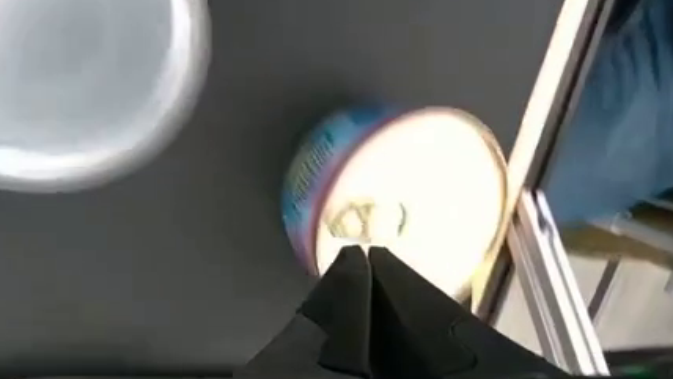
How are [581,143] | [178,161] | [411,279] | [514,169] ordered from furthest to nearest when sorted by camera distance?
1. [581,143]
2. [514,169]
3. [178,161]
4. [411,279]

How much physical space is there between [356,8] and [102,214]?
0.395 ft

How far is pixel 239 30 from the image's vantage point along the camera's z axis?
17.6 centimetres

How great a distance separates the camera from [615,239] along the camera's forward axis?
83.6cm

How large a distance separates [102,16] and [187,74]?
0.104 ft

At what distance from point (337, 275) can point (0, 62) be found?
12.5 cm

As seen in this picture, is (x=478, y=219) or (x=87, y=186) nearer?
(x=87, y=186)

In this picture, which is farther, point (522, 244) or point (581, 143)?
point (581, 143)

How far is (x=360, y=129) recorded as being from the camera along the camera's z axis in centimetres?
17.4

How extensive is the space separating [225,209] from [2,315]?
8.5 centimetres

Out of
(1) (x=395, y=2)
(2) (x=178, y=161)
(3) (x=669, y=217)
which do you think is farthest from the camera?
(3) (x=669, y=217)

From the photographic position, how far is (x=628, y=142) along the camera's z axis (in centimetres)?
59.1

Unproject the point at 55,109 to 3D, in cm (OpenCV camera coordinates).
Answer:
(-8.9, -2.5, 15.6)

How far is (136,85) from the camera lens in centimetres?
16.6

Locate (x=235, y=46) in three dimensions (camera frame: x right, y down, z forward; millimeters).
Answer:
(-36, -50, 177)

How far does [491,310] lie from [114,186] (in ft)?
0.705

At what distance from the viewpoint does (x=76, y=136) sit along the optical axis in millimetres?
162

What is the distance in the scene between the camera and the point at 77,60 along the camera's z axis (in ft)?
0.509

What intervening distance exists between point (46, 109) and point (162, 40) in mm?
43

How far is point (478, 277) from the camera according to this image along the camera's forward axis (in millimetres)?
282

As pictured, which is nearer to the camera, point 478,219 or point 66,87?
point 66,87

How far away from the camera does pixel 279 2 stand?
17.9cm

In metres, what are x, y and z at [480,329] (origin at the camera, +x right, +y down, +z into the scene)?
(0.019, 0.019, 0.070)
